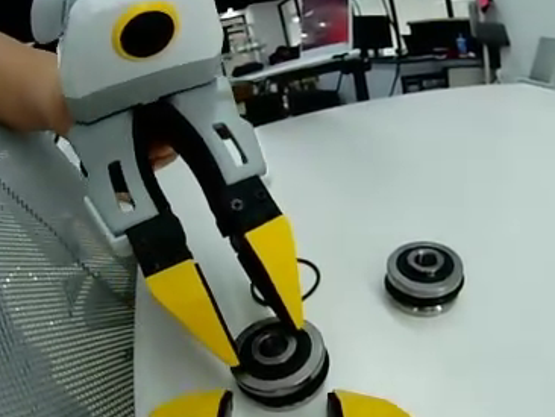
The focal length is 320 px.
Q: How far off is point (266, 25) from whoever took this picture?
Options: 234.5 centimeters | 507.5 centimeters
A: 507.5 centimeters
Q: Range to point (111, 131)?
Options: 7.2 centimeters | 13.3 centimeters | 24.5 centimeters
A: 13.3 centimeters
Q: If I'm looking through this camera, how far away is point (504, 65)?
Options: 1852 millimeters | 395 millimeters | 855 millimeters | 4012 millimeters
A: 1852 millimeters
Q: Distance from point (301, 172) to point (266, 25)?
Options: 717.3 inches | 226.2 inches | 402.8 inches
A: 226.2 inches
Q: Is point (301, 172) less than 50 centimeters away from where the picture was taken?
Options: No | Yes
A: Yes
